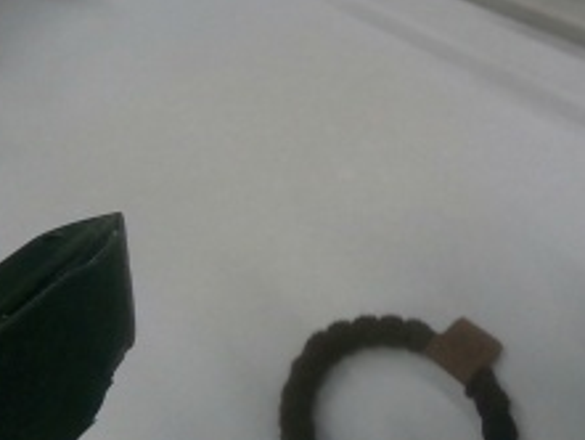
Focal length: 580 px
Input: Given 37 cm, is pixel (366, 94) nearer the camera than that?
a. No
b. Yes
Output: b
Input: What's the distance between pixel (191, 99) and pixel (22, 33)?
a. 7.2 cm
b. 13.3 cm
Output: b
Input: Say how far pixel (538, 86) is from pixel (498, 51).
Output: 2.7 cm
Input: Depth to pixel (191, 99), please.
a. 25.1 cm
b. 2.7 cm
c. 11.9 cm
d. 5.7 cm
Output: a
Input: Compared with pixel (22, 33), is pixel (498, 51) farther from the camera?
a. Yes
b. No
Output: b
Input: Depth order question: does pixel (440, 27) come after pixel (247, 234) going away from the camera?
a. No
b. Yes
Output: b
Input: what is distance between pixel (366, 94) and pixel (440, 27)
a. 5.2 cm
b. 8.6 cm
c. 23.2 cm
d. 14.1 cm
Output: a
